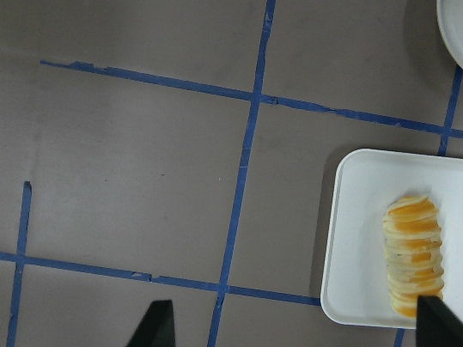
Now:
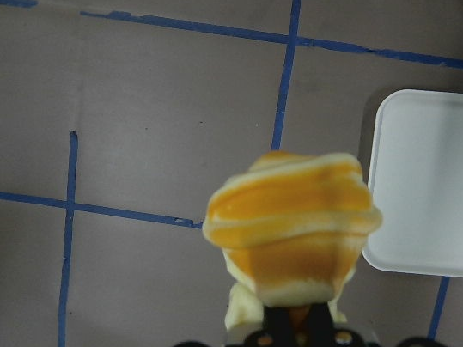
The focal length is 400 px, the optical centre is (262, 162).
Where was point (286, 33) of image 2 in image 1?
[251, 90]
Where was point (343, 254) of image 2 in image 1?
moved
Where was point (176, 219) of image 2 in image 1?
[134, 273]
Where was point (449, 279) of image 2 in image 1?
[404, 332]
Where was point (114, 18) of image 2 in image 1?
[76, 69]
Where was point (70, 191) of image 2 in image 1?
[21, 244]
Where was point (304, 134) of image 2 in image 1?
[266, 189]
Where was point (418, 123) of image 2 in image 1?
[376, 180]
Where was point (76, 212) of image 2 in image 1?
[26, 266]
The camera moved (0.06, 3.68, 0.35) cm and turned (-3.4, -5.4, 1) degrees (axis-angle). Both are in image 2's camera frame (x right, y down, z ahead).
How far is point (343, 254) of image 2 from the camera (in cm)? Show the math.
Same point in image 1: it moved, so can't triangulate
Depth by eye ≈ 13.3 cm
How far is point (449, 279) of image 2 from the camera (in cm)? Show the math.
Same point in image 1: (404, 332)
Lens distortion: small
Without the rotation = (404, 332) rotated by (3.4, 5.4, -1) degrees = (447, 308)
Parallax in y = 308 - 279 = 29 px
Pixels from centre = 308 - 162 = 146 px
Depth = (focal length * move down - pixels from centre * move ahead) / parallax = (400 * 3.68 - 146 * 0.35) / 29 = (1472 - 51.1) / 29 = 1420.9 / 29 = 49.0 cm
